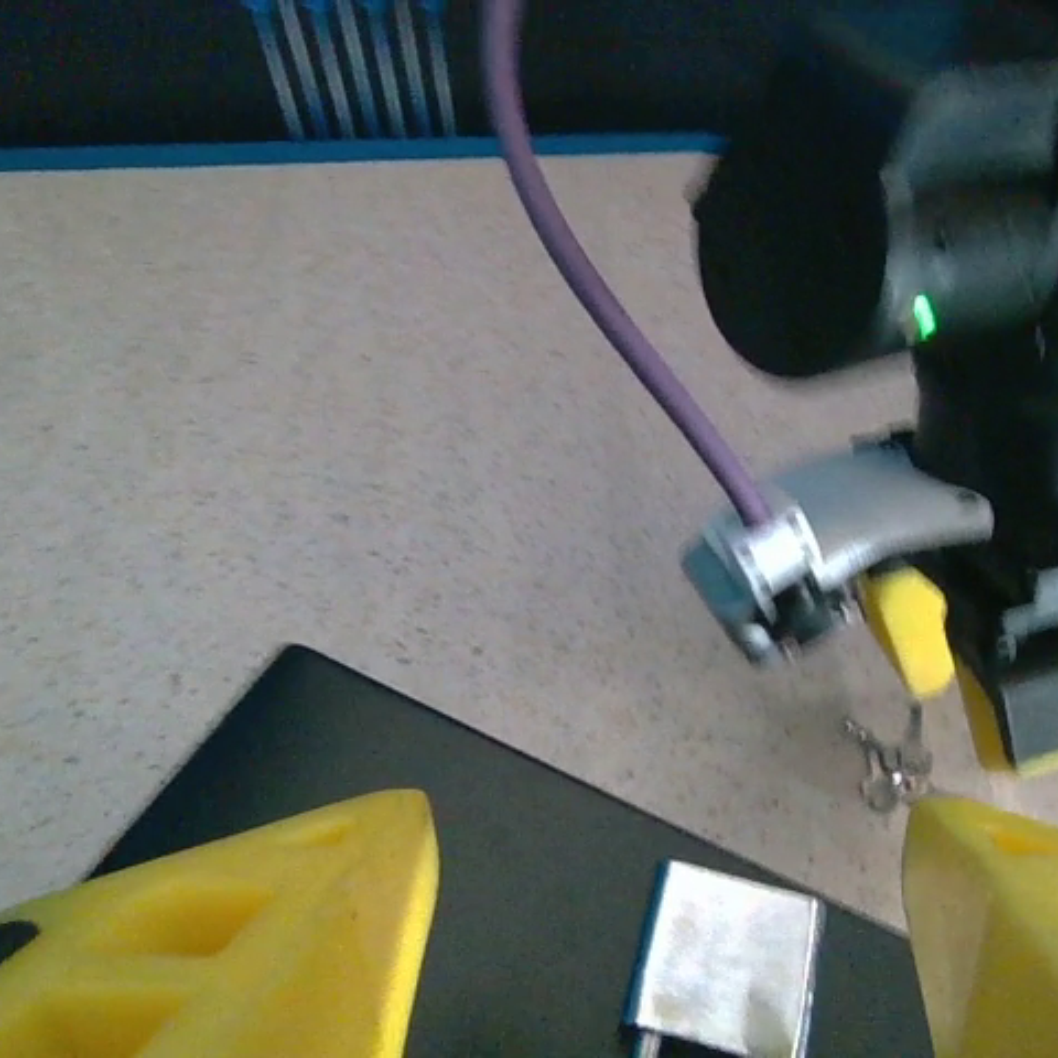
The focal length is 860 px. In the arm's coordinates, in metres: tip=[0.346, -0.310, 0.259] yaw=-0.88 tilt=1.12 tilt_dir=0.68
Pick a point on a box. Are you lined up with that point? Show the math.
Box: at (347, 737)
Going straight down, the gripper lands at: (658, 952)
Error right in the image: about -0.064 m
Error up in the image: about 0.041 m
Image right, in the arm's axes = (cos(yaw), sin(yaw)) = (cos(-0.88), sin(-0.88)) = (0.637, -0.771)
Image up, in the arm's axes = (-sin(yaw), cos(yaw)) = (0.771, 0.637)
Move = error right * image right + error up * image up = -0.064 * (0.637, -0.771) + 0.041 * (0.771, 0.637) = (-0.009, 0.075) m
Goal = tip + move = (0.346, -0.310) + (-0.009, 0.075) = (0.337, -0.235) m
Distance to move = sqrt((-0.009)^2 + 0.075^2) = 0.076 m
Lined up (within 0.02 m)? 0.076 >= 0.02, so no
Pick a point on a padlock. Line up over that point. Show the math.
Padlock: at (721, 968)
Going straight down, the gripper lands at: (658, 952)
Error right in the image: about 0.009 m
Error up in the image: about -0.003 m
Image right, in the arm's axes = (cos(yaw), sin(yaw)) = (cos(-0.88), sin(-0.88)) = (0.637, -0.771)
Image up, in the arm's axes = (-sin(yaw), cos(yaw)) = (0.771, 0.637)
Move = error right * image right + error up * image up = 0.009 * (0.637, -0.771) + (-0.003) * (0.771, 0.637) = (0.003, -0.009) m
Goal = tip + move = (0.346, -0.310) + (0.003, -0.009) = (0.349, -0.319) m
Distance to move = sqrt(0.003^2 + (-0.009)^2) = 0.009 m
Lined up before the move (within 0.02 m)? 0.009 < 0.02, so yes
